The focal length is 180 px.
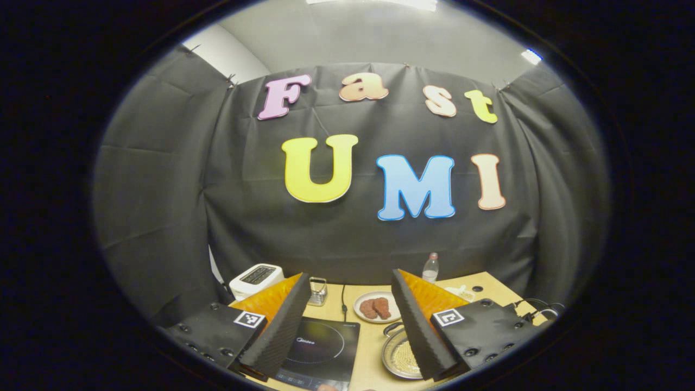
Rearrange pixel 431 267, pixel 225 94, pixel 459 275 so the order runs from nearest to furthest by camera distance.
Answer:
pixel 431 267
pixel 459 275
pixel 225 94

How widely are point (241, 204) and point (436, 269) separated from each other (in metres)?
0.964

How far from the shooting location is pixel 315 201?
2.405 ft

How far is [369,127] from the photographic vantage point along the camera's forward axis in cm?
73.6

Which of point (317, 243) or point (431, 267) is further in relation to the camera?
point (317, 243)

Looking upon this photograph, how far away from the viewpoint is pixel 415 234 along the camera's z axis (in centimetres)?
69.6

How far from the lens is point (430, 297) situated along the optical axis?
0.091 metres

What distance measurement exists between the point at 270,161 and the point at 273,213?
280mm

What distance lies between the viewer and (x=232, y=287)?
404 millimetres

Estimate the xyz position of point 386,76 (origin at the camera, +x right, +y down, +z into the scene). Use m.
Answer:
(0.237, -0.804, 0.764)

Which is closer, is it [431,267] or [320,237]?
[431,267]

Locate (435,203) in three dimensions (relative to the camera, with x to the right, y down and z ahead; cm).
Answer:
(38.8, 3.0, 68.4)

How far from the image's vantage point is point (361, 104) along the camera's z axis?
0.750m

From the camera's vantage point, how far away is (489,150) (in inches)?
26.10

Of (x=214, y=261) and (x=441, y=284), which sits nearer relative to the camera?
(x=441, y=284)

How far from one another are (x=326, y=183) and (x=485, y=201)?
2.548ft

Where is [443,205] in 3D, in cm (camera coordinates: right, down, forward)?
(43.0, 4.1, 67.9)

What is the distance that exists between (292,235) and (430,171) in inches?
27.49

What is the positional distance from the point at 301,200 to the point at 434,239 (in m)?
0.625

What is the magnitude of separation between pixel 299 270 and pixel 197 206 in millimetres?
727

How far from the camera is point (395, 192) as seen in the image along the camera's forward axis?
703mm

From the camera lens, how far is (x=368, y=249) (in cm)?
72.7

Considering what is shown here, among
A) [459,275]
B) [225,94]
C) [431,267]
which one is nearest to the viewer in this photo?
[431,267]
